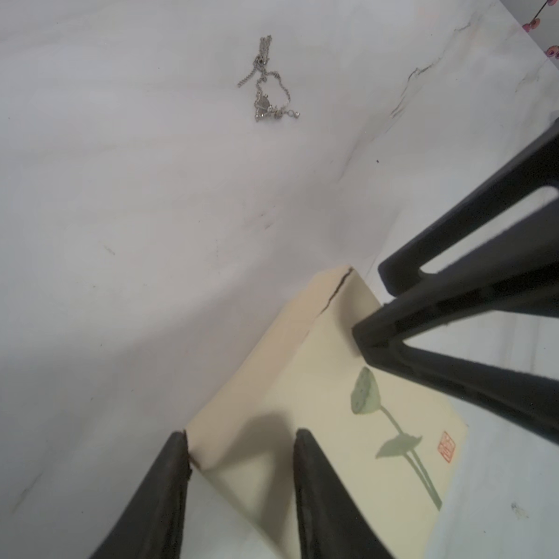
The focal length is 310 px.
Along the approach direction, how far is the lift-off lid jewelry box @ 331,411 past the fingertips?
1.4 centimetres
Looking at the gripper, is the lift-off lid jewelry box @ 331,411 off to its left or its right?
Right
